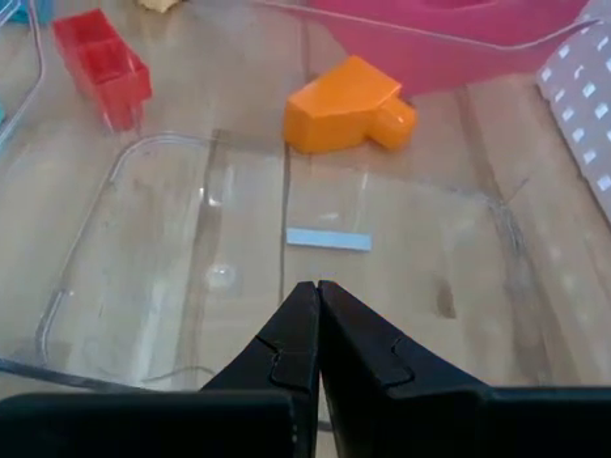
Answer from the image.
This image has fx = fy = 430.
Question: If a sheet slid horizontally across the camera's lens and covered the orange brick located at (346, 106) before the red brick located at (104, 59), which side did it come in from, left or right?
Answer: Right

Question: If this photo were mirrored left-to-right, would the orange brick located at (346, 106) then appear to the left of the red brick located at (104, 59)?
Answer: Yes

